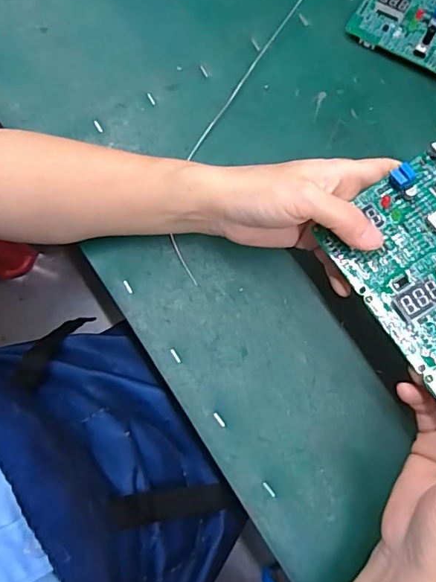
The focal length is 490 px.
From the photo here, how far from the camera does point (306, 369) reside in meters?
0.329

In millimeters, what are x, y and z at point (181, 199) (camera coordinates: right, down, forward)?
(-21, -55, 286)

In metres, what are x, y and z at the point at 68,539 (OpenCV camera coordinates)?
(-0.072, 0.119, 0.248)

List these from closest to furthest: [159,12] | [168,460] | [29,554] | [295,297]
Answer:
1. [29,554]
2. [295,297]
3. [159,12]
4. [168,460]

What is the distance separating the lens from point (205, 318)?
13.18 inches

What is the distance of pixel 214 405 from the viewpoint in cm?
32.5

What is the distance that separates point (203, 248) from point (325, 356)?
0.111m

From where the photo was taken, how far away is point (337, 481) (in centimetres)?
31.6

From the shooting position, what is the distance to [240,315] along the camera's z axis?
33.5cm

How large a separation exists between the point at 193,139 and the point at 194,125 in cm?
1.2

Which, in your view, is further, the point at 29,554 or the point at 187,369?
the point at 187,369

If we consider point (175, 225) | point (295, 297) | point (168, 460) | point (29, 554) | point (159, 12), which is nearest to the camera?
point (29, 554)

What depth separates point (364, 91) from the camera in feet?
1.173

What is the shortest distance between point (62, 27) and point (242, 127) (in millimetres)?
171

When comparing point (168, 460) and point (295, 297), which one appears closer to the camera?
point (295, 297)

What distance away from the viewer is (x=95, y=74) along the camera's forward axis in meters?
0.368

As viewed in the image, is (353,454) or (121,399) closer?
(353,454)

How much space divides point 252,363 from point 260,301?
4.2 cm

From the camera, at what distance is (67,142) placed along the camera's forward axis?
1.008 ft

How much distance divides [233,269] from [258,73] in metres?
0.156

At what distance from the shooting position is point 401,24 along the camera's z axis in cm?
35.4

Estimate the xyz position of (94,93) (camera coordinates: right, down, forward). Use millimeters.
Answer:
(-95, -153, 364)

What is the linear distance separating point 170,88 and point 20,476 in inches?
11.05
